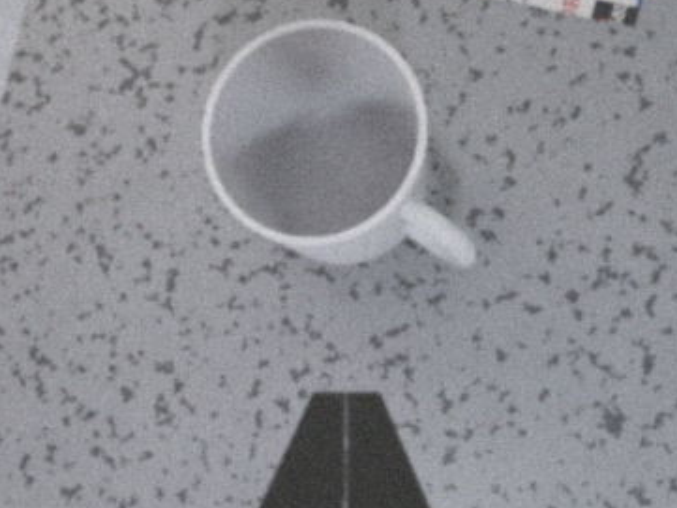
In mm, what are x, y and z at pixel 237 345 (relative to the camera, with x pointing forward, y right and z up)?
(300, -56, -52)

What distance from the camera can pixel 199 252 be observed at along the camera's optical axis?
309mm

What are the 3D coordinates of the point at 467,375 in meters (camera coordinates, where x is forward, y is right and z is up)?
(0.278, 0.068, -0.065)

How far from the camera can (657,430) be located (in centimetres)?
26.1

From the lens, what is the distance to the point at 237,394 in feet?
0.974

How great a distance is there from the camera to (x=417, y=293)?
0.287m

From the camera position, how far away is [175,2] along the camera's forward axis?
0.328 metres

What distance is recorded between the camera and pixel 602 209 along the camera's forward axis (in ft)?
0.909

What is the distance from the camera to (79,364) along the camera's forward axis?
313mm

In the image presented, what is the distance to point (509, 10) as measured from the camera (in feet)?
0.972

